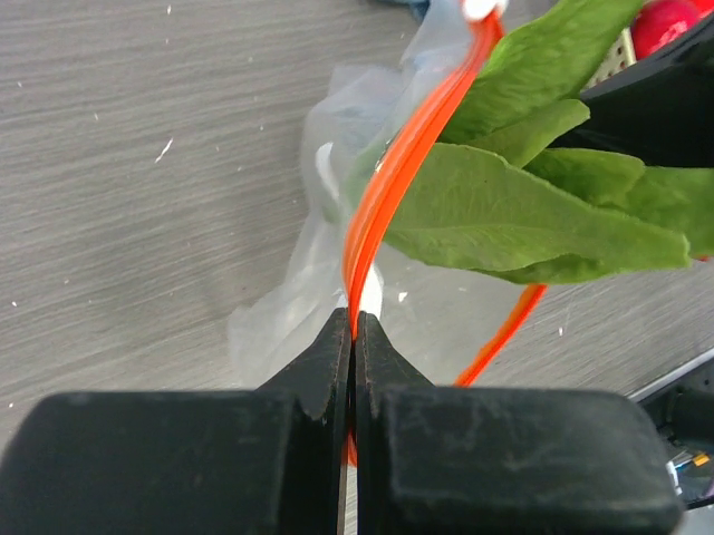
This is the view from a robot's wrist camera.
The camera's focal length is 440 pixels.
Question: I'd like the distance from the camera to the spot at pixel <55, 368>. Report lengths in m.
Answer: 0.322 metres

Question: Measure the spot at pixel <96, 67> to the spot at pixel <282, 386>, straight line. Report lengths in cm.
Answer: 37.5 centimetres

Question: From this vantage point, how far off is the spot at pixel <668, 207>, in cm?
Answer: 15.0 centimetres

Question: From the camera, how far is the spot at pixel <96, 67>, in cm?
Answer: 34.7 centimetres

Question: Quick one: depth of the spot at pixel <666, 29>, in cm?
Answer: 45.9 centimetres

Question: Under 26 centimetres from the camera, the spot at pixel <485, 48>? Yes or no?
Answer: yes

